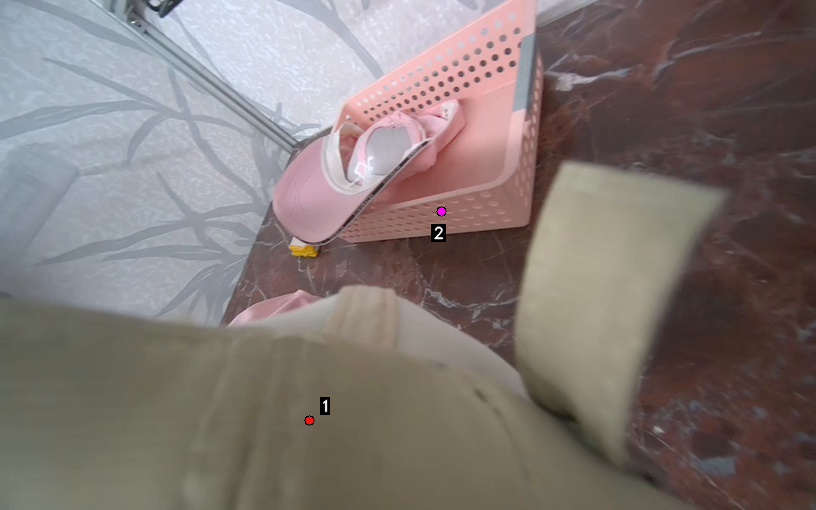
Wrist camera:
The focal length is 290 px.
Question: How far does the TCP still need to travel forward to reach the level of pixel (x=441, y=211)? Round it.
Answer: 0.21 meters

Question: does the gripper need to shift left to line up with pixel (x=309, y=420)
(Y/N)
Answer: Y

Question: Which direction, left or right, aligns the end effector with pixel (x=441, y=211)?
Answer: right

